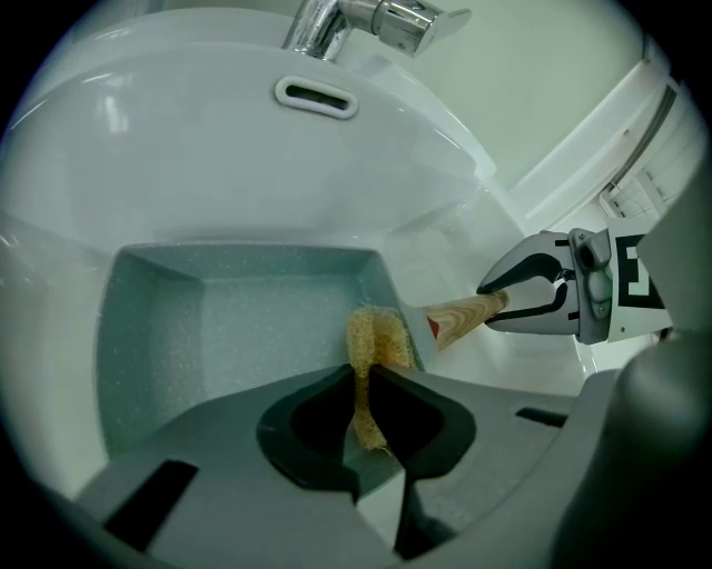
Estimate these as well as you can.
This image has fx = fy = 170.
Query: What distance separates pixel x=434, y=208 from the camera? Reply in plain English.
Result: Estimated at 8.3 inches.
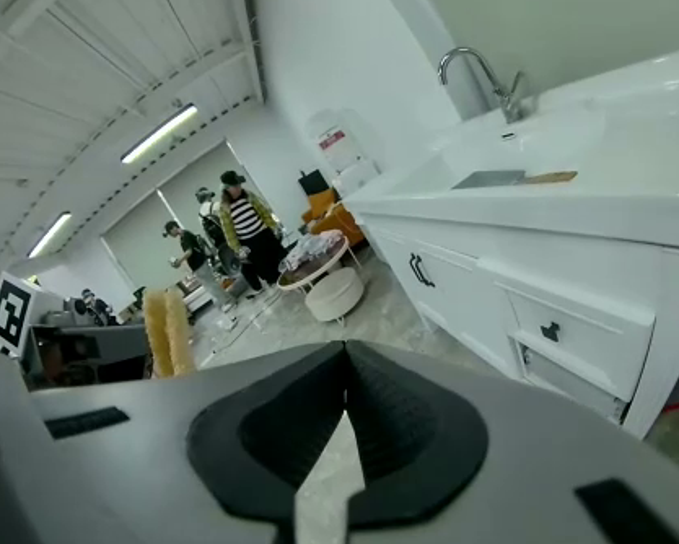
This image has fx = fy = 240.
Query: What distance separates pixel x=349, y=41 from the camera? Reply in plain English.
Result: Estimated at 36.6 inches.
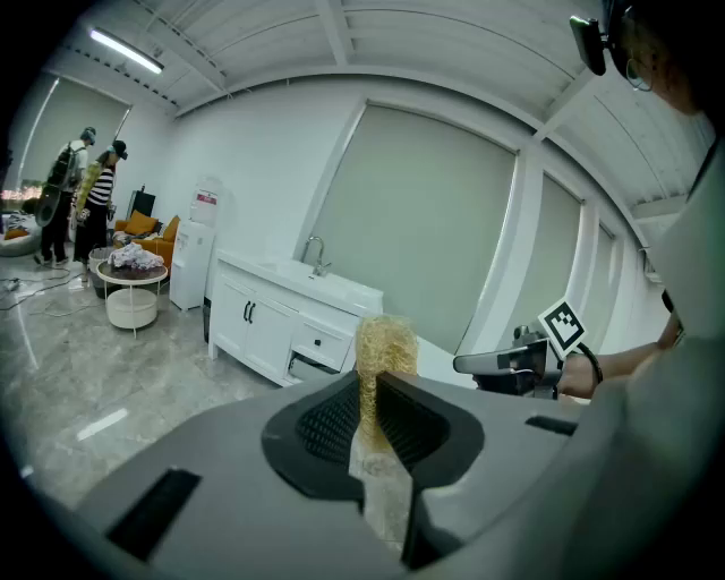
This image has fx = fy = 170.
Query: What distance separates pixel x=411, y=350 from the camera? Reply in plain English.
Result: Estimated at 4.4 inches.
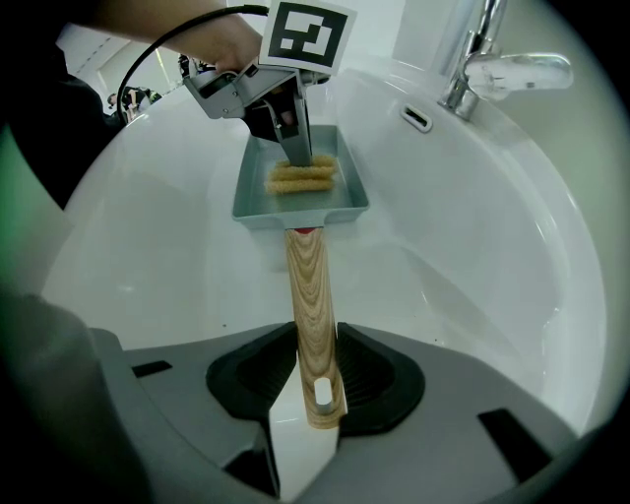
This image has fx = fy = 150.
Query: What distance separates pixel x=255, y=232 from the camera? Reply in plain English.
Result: Estimated at 7.2 inches.
